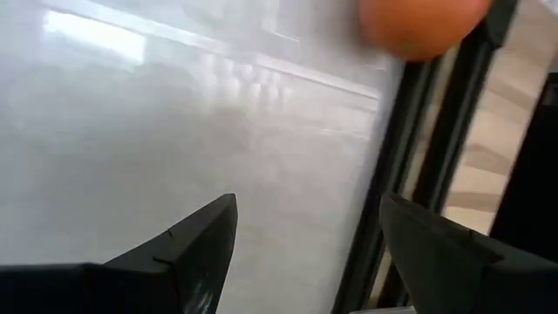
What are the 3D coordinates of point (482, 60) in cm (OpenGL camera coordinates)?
(16.3, 8.0, -23.0)

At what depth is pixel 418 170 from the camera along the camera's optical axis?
25.1 cm

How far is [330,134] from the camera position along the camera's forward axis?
207 mm

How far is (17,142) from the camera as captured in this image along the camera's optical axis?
5.46 inches

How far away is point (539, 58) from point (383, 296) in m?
0.29

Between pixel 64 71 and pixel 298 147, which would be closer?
pixel 64 71

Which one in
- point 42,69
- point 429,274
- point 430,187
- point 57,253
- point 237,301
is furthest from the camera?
point 430,187

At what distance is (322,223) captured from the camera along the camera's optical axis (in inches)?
8.80

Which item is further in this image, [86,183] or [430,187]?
[430,187]

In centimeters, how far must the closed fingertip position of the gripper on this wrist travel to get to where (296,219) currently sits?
10.8

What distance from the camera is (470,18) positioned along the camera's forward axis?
15.1 cm

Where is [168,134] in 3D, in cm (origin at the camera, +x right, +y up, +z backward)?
(-6.7, 1.4, -16.5)

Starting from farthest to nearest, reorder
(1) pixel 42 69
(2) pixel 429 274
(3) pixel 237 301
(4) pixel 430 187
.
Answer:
(4) pixel 430 187 → (3) pixel 237 301 → (1) pixel 42 69 → (2) pixel 429 274

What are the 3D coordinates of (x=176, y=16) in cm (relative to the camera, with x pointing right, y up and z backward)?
(-5.8, 7.7, -15.3)

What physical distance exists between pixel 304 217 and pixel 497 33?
8.24 inches

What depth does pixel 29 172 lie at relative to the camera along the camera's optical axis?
144mm

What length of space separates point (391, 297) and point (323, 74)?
8.36 inches

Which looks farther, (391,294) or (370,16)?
(391,294)

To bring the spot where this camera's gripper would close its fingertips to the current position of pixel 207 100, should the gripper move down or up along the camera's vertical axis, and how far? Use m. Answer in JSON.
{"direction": "up", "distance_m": 0.053}

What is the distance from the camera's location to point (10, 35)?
129mm

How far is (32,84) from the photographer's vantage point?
0.14m

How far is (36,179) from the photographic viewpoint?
0.14m

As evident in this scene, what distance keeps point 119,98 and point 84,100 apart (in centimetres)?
1.6

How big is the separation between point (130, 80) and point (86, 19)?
0.109 feet

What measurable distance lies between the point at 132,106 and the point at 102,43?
34mm

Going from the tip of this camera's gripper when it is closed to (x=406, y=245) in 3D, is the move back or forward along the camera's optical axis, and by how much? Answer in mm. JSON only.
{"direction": "back", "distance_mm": 22}

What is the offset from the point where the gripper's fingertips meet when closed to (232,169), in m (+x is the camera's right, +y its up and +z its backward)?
(-0.044, 0.011, -0.076)
